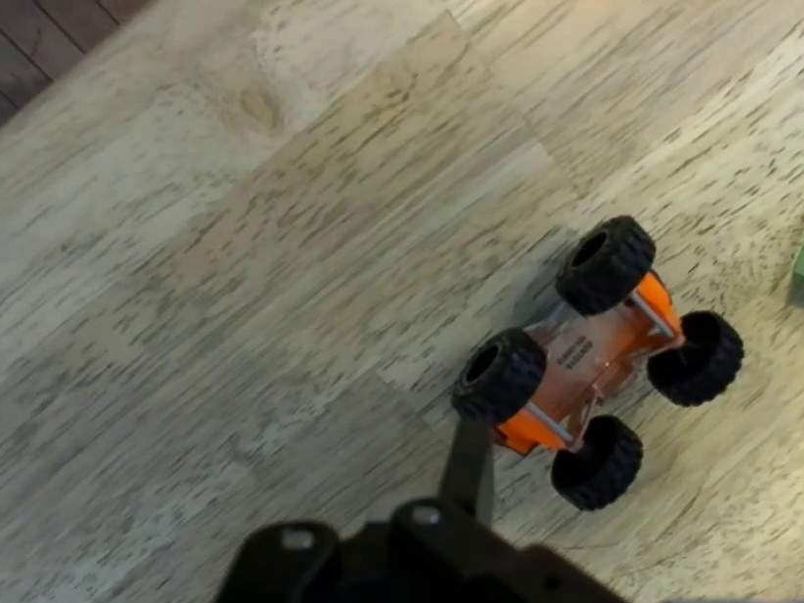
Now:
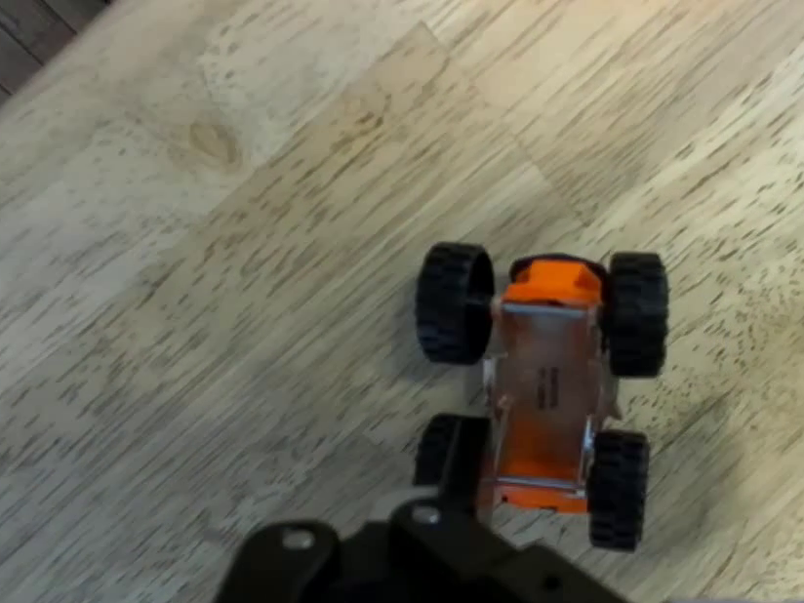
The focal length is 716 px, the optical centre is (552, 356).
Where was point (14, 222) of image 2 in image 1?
[82, 170]
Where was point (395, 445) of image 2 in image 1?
[404, 384]
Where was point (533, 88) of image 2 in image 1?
[541, 73]
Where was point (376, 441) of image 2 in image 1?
[387, 380]
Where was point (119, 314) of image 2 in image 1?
[170, 256]
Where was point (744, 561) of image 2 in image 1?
[706, 503]
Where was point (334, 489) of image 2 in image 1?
[349, 420]
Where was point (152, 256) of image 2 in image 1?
[201, 205]
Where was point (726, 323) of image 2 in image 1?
[700, 290]
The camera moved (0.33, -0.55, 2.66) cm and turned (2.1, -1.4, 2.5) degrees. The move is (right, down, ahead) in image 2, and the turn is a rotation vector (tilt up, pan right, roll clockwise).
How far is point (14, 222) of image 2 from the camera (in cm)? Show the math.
Match in image 1: (82, 170)
Lens distortion: small
Without the rotation = (82, 170) rotated by (-2.1, 1.4, -2.5) degrees = (103, 220)
Disparity in x = 103 - 14 = 89 px
Pixels from centre = 103 - 552 = -449 px
Depth = (focal length × move right - pixels from centre × move ahead) / disparity = (716 × 0.33 - (-449) × 2.66) / 89 = (236.28 - (-1194.34)) / 89 = 1430.62 / 89 = 16.1 cm
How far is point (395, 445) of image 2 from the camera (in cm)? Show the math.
Match in image 1: (404, 384)
Lens distortion: small
Without the rotation = (404, 384) rotated by (-2.1, 1.4, -2.5) degrees = (424, 416)
Disparity in x = 424 - 395 = 29 px
Pixels from centre = 424 - 552 = -128 px
Depth = (focal length × move right - pixels from centre × move ahead) / disparity = (716 × 0.33 - (-128) × 2.66) / 29 = (236.28 - (-340.48)) / 29 = 576.76 / 29 = 19.9 cm
